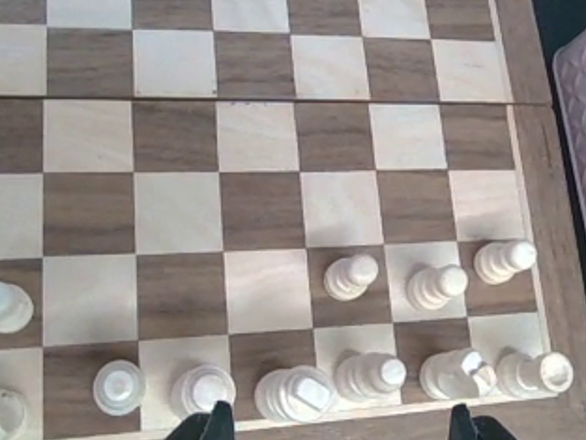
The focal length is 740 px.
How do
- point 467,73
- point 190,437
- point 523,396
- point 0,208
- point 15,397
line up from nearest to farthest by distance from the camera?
point 190,437 < point 15,397 < point 0,208 < point 523,396 < point 467,73

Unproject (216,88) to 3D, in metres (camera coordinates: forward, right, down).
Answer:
(0.280, -0.029, -0.050)

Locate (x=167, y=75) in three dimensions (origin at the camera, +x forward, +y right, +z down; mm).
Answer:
(277, -47, -54)

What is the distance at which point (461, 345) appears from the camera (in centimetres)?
27.6

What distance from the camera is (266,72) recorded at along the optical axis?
0.29 metres

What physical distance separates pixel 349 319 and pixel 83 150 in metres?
0.11

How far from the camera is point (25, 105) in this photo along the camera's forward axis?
10.40 inches

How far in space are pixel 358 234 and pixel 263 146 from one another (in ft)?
0.16

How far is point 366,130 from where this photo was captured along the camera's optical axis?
0.29 metres

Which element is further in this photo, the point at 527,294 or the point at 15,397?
the point at 527,294

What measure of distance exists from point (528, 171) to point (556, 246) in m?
0.03

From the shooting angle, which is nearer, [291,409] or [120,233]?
[291,409]

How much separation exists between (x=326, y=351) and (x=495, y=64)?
0.470 ft

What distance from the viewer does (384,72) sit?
0.974ft

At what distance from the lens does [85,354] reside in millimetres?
249

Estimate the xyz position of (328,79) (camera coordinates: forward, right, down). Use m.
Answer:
(0.291, 0.014, -0.056)

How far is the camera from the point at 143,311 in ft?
0.84

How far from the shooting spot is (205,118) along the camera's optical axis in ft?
0.91

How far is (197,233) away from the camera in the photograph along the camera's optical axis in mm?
266

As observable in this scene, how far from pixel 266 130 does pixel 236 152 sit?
0.01 metres

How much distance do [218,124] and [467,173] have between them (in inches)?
3.98

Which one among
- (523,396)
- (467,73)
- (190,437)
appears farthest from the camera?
(467,73)

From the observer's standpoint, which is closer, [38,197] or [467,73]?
[38,197]
